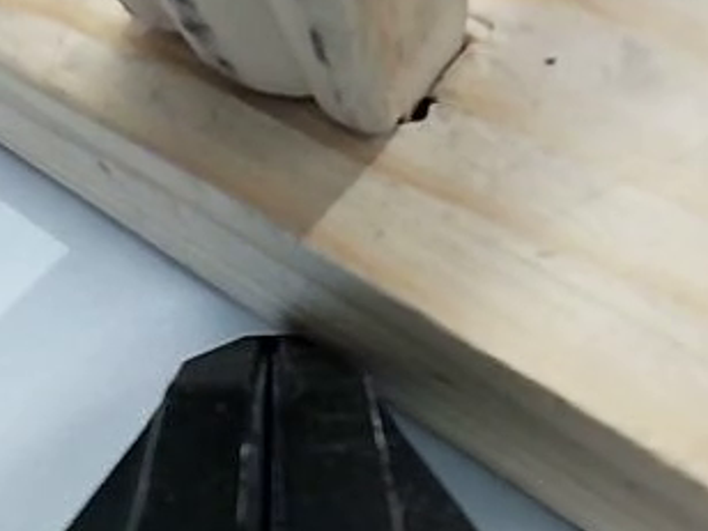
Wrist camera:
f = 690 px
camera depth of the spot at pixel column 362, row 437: 7.0 centimeters
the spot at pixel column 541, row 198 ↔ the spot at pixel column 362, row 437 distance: 3.0 centimeters
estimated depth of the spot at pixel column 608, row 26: 8.4 centimeters
